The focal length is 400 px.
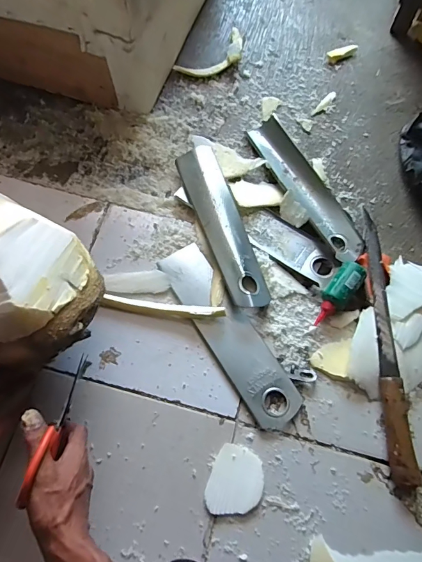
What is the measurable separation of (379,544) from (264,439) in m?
0.20

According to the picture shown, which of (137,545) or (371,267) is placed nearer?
(137,545)

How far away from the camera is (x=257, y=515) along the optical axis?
534 millimetres

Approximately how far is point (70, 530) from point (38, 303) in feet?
0.74

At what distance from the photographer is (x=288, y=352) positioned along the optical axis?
24.06 inches

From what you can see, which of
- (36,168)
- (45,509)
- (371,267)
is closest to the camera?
(45,509)

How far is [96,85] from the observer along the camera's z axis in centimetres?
71.3

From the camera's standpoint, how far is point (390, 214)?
71.5 cm

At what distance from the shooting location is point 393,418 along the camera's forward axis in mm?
559

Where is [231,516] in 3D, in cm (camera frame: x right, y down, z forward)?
(2.7, 31.3, 53.1)

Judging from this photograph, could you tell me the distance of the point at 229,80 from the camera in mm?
802

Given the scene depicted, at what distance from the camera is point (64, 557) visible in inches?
14.52

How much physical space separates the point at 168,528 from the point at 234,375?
0.22 meters

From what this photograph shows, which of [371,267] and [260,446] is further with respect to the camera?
[371,267]

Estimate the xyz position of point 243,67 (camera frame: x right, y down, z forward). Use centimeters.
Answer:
(6.6, -43.6, 81.4)

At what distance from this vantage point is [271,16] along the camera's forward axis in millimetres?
872

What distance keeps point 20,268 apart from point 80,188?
0.32 metres

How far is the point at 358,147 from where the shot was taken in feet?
2.50

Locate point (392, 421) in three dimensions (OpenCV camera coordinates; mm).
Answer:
(254, 196, 559)

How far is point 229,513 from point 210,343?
228mm

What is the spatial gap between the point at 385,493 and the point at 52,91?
2.888ft

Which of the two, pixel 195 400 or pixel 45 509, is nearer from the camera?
pixel 45 509

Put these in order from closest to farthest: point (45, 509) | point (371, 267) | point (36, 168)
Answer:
1. point (45, 509)
2. point (371, 267)
3. point (36, 168)
